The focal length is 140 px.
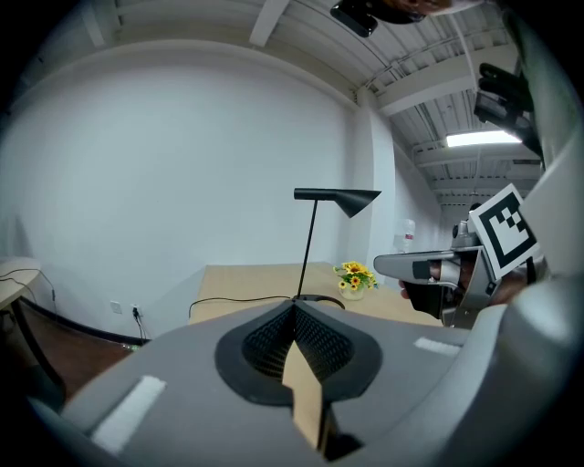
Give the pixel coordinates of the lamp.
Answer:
(309, 243)

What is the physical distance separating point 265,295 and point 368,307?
43.3 centimetres

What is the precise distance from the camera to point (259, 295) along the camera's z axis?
1.778ft

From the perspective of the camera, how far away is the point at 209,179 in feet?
2.486

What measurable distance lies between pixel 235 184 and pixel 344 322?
93.8cm

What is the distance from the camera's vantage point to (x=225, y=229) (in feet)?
2.737

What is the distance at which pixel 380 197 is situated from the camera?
120.4 centimetres

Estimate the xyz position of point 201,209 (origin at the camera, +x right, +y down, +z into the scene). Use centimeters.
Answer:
(-56.1, -14.2, 75.5)

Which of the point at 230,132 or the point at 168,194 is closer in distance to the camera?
the point at 168,194

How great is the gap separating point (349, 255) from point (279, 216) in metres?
0.827

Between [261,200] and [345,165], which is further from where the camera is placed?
[345,165]

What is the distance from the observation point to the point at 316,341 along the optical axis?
7.1 centimetres

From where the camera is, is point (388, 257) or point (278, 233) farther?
point (278, 233)

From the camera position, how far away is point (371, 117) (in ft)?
3.689

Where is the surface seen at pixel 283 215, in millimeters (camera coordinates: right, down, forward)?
(-65, -122, 1006)

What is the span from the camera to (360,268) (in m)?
0.564

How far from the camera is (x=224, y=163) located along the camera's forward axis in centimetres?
78.6

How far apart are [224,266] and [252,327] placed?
874mm
